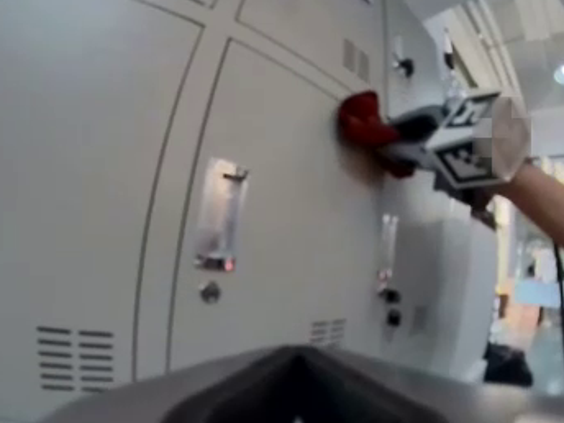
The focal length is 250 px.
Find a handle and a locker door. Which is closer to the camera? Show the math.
Handle: pixel (220, 215), depth ≈ 23.8 cm
Locker door: pixel (292, 215), depth ≈ 29.0 cm
Compare the depths: 23.8 < 29.0
Closer: handle
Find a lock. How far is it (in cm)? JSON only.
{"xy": [210, 294], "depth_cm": 23.2}
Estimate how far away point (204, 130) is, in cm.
22.7
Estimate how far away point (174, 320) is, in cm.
21.1
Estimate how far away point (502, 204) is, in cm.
387.8
